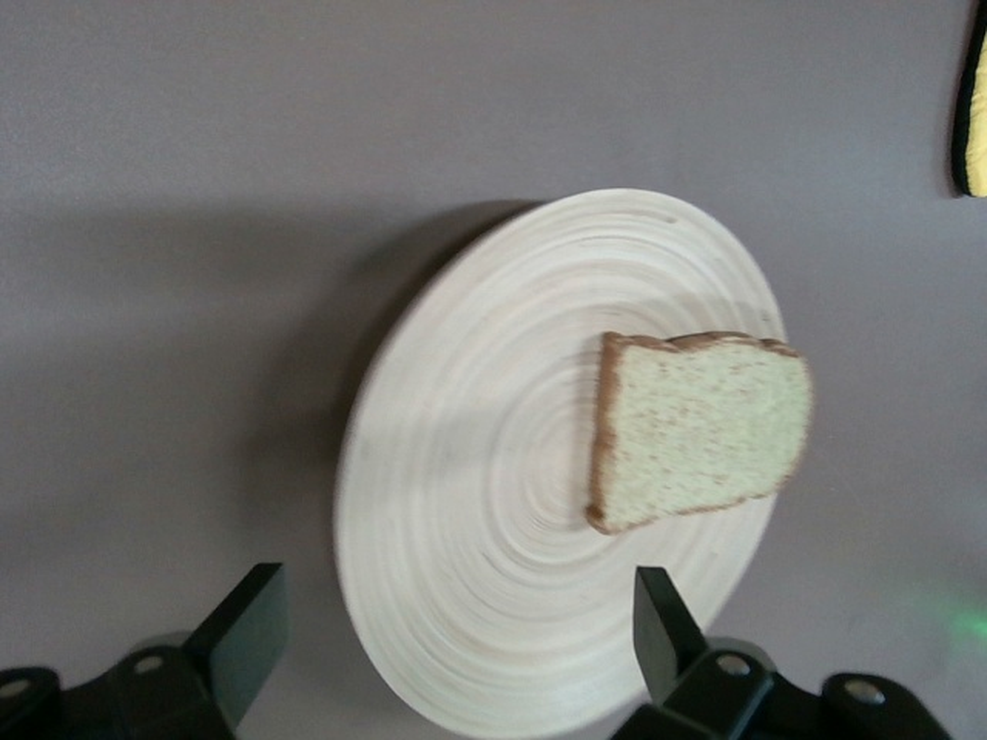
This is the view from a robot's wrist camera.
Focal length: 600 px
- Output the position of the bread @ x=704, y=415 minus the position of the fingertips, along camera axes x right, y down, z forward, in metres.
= (0.131, -0.039, 0.186)
